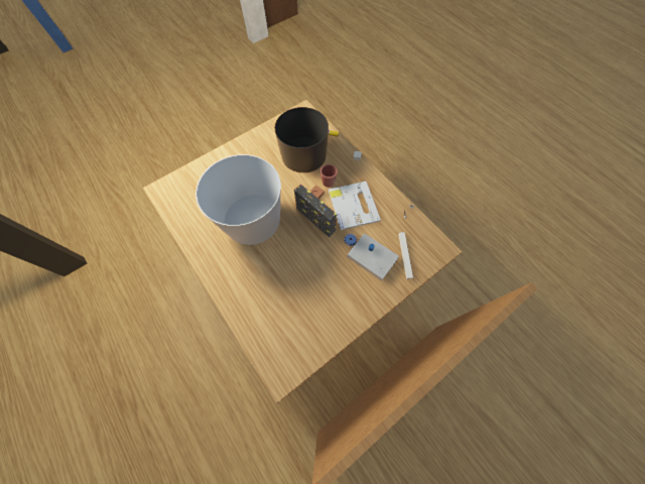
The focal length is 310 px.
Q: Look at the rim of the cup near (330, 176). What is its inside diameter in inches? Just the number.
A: 1.9
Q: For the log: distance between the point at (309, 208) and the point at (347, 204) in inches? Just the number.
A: 6.1
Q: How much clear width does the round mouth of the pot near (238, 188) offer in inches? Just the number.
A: 9.0
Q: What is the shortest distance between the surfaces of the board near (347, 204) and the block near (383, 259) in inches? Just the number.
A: 1.5
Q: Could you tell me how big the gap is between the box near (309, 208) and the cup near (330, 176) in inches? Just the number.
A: 3.7
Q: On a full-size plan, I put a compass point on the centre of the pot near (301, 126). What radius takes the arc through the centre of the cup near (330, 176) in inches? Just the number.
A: 5.9
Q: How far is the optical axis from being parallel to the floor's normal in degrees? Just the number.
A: 24
